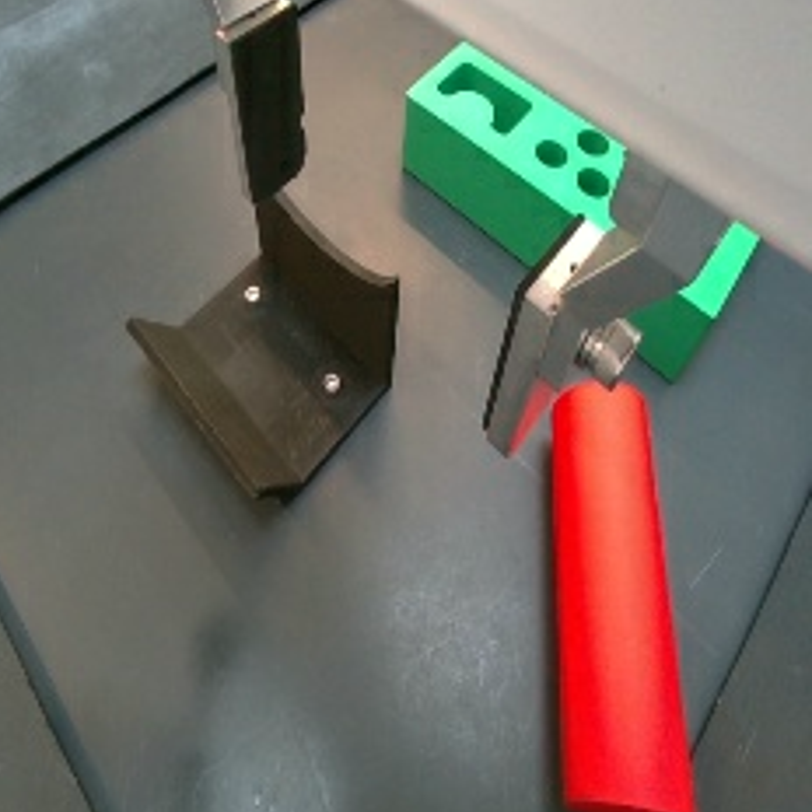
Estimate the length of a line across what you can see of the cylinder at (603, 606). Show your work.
Actual size ≈ 4.8 cm
Edge pixels: (559, 609), (670, 603)
Size in pixels = sqrt((670 - 559)^2 + (609 - 603)^2) = 111 px
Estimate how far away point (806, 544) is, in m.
0.287
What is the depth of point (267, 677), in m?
0.271
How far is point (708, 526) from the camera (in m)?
0.304
